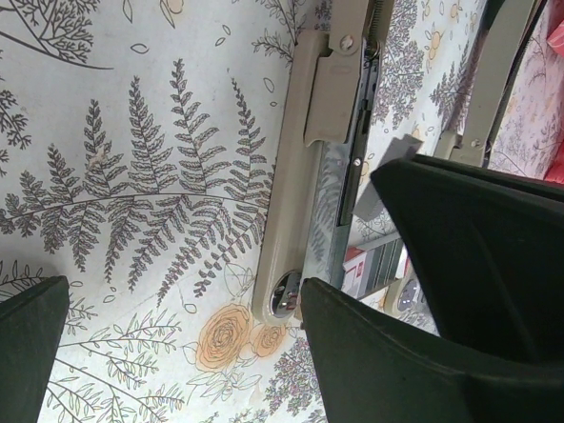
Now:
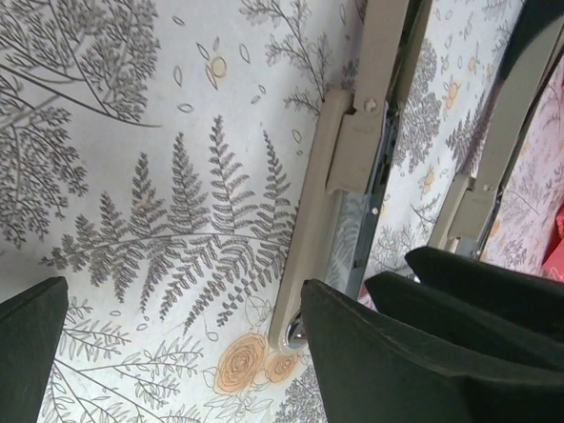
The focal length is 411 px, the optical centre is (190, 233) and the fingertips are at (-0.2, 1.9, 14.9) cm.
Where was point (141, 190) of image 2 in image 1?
[95, 142]
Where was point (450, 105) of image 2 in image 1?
[433, 55]
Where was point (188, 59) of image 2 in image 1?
out of view
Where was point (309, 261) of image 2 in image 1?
[289, 224]
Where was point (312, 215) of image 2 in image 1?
[291, 172]
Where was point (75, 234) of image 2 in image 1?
[21, 194]
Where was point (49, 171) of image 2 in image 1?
out of view
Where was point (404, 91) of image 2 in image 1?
[382, 32]
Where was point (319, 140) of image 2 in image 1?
[294, 87]
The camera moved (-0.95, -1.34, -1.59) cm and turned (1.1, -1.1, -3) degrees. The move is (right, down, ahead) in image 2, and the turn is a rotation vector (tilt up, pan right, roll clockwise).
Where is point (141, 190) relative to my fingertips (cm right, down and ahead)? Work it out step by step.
Match in image 1: (95, 142)
Lens distortion: small
Without the rotation = (95, 142) rotated by (-1.1, 1.1, 3) degrees = (108, 146)
Disparity in y = 146 − 190 = -44 px
Pixels from centre = 146 − 233 = -87 px
Depth = (focal length × move down − pixels from centre × move ahead) / disparity = (411 × (-1.34) − (-87) × (-1.59)) / (-44) = (-550.74 − 138.33) / (-44) = -689.07 / (-44) = 15.7 cm
Right of the camera = (x − centre x) × depth / focal length = (141 − 190) × 15.7 / 411 = -1.9 cm
Down from the camera = (y − centre y) × depth / focal length = (190 − 233) × 15.7 / 411 = -1.6 cm
From the fingertips = (right, down, depth) − fingertips = (-1.9, -1.6, 15.7) − (-0.2, 1.9, 14.9) = (-1.7, -3.5, 0.8) cm
Between the fingers? no
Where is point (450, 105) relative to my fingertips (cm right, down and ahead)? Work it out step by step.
Match in image 1: (433, 55)
Lens distortion: small
Without the rotation = (433, 55) rotated by (-1.1, 1.1, 3) degrees = (451, 75)
Disparity in y = 75 − 105 = -30 px
Pixels from centre = 75 − 233 = -158 px
Depth = (focal length × move down − pixels from centre × move ahead) / disparity = (411 × (-1.34) − (-158) × (-1.59)) / (-30) = (-550.74 − 251.22) / (-30) = -801.96 / (-30) = 26.7 cm
Right of the camera ≈ 17.1 cm
Down from the camera ≈ -8.4 cm
From the fingertips = (right, down, depth) − fingertips = (17.1, -8.4, 26.7) − (-0.2, 1.9, 14.9) = (17.3, -10.3, 11.8) cm
Between the fingers? no
